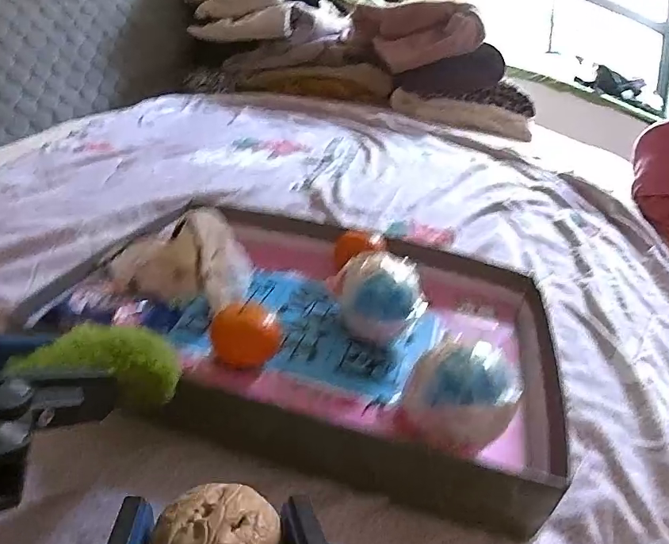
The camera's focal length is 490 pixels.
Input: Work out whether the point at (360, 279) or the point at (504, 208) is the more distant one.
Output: The point at (504, 208) is the farther one.
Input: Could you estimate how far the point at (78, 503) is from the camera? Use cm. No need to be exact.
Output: The point at (78, 503) sits about 16 centimeters away.
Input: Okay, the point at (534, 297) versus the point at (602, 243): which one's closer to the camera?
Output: The nearer one is the point at (534, 297).
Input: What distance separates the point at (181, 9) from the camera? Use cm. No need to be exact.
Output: It's 129 centimeters away.
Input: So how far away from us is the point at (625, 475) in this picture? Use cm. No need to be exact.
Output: Close to 22 centimeters.
